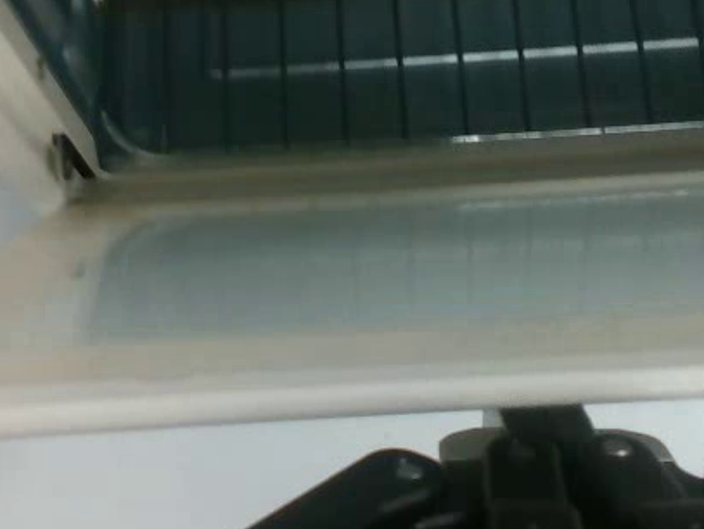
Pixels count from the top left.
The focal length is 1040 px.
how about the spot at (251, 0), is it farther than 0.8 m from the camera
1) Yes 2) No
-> 2
